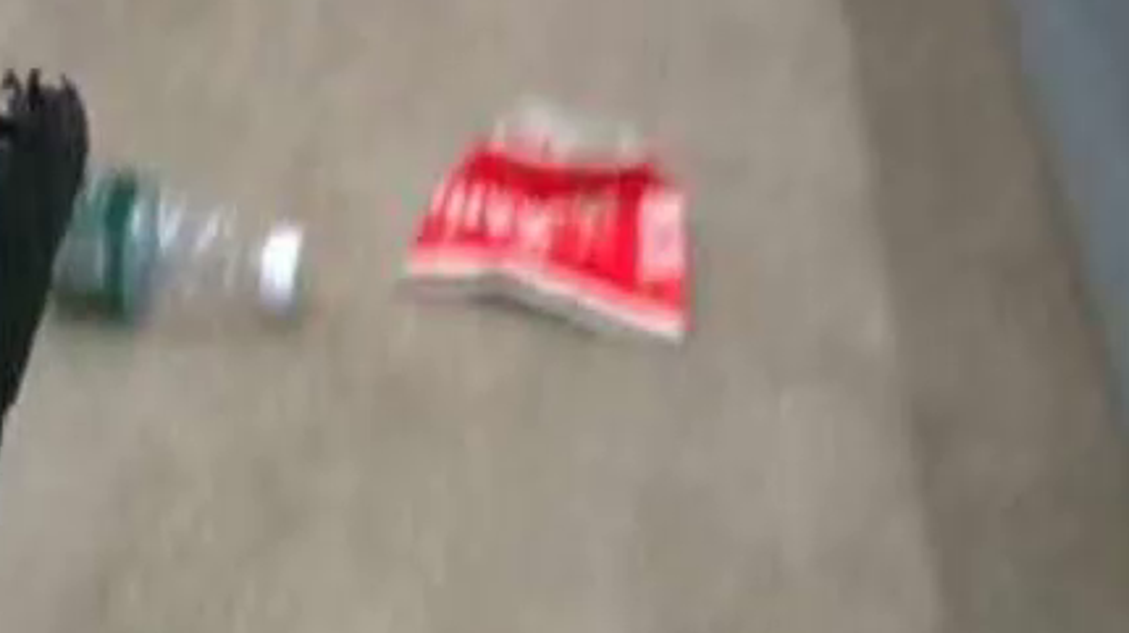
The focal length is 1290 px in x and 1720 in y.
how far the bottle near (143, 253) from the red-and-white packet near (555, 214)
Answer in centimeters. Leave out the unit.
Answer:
23.9
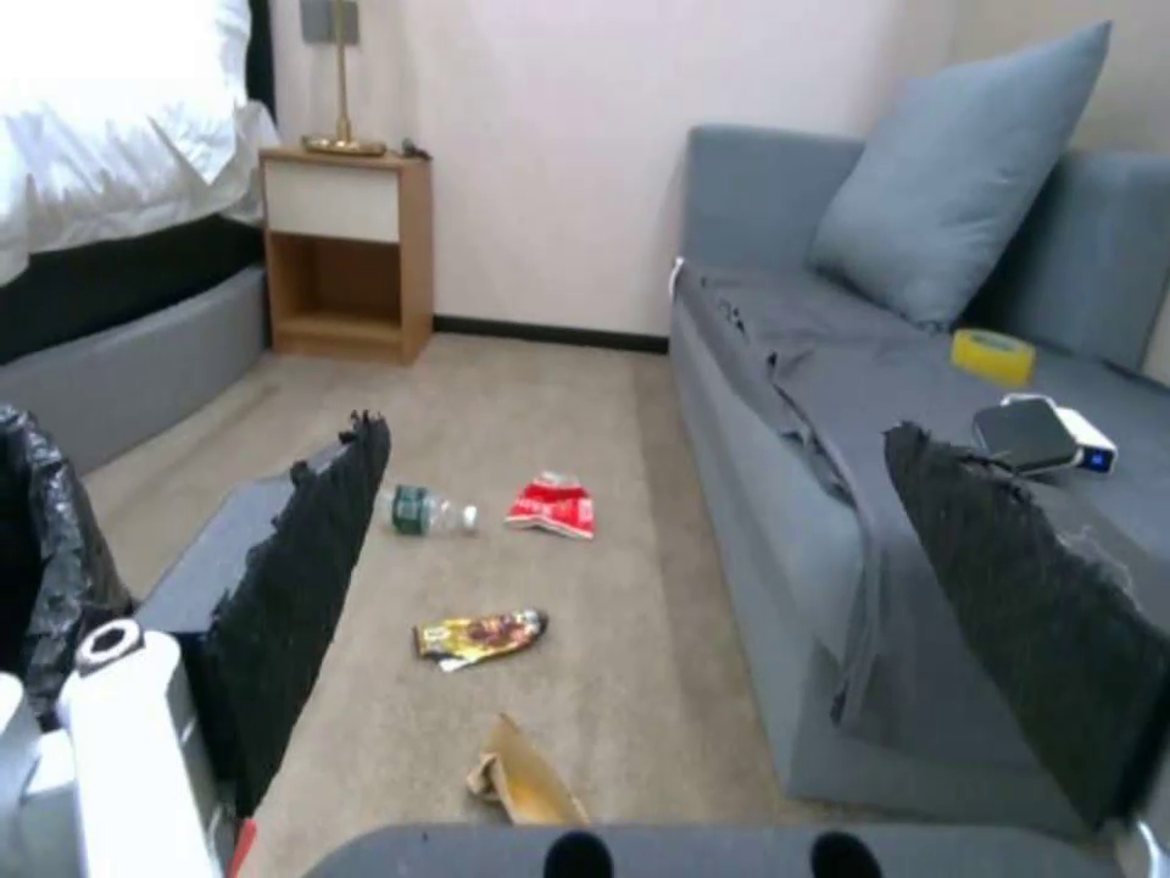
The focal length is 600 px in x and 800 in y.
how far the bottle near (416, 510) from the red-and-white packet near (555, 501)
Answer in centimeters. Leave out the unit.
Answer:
26.4
